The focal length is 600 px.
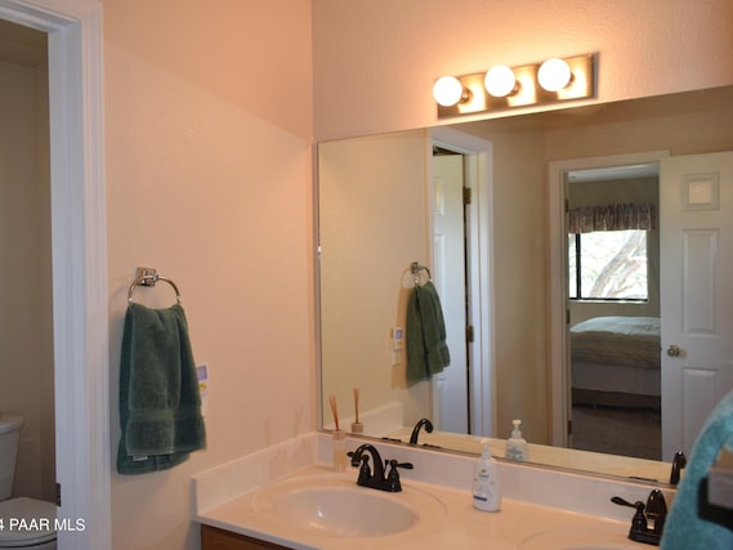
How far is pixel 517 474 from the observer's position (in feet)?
5.73

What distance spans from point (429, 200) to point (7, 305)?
87.6 inches

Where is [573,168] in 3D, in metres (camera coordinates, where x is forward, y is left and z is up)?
(1.75, -0.61, 0.31)

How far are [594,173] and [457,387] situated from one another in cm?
78

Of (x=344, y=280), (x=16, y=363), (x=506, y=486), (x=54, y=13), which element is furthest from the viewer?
(x=16, y=363)

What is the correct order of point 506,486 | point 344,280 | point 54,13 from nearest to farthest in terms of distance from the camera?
point 54,13, point 506,486, point 344,280

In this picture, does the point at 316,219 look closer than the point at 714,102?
No

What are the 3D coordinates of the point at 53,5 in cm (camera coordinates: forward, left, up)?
(137, 71, 62)

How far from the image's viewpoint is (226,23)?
1.81 metres

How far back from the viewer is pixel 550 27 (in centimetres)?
169

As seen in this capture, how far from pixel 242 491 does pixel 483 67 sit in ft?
4.88

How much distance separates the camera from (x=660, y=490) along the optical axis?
1.54m

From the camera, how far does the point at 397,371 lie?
206cm

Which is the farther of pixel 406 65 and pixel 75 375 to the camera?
pixel 406 65

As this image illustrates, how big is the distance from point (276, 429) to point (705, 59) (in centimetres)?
164

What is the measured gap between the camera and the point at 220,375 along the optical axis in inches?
70.2

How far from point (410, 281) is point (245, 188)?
0.62 metres

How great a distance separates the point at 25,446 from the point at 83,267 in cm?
212

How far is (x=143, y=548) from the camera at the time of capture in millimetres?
1566

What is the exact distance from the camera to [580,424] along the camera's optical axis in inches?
68.7

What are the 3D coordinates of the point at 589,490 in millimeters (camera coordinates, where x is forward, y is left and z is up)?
(1633, -611, -590)

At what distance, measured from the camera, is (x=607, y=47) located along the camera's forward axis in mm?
1616
